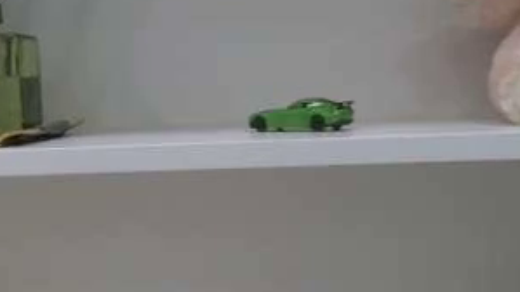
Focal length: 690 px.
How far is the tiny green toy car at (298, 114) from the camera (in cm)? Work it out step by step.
Physical size ≈ 7.4 cm
Opposite edges: (254, 114), (352, 114)
Size in pixels = 352 - 254 = 98 px
Depth = focal length * physical size / size in pixels = 690 * 7.4 / 98 = 52.1 cm
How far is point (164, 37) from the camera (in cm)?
67.8
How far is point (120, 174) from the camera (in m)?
0.699
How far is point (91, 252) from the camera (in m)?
0.712
